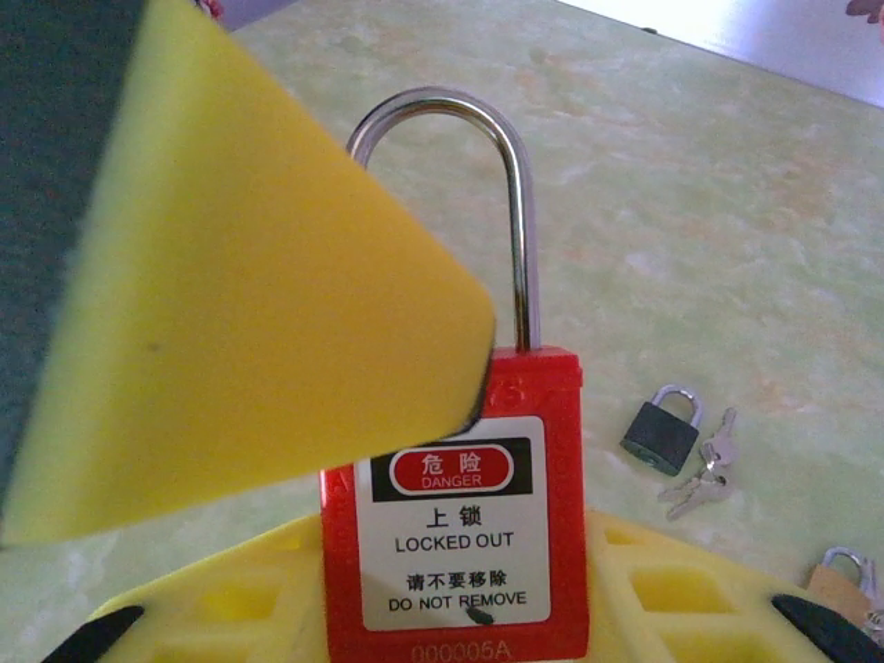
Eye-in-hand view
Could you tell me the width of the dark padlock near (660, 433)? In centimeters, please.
3.2 centimeters
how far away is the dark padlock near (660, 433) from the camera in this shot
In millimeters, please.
282 millimeters
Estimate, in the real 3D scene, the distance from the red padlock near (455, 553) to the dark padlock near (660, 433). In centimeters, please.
23.7 centimeters
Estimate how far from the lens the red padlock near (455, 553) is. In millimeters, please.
75 millimeters
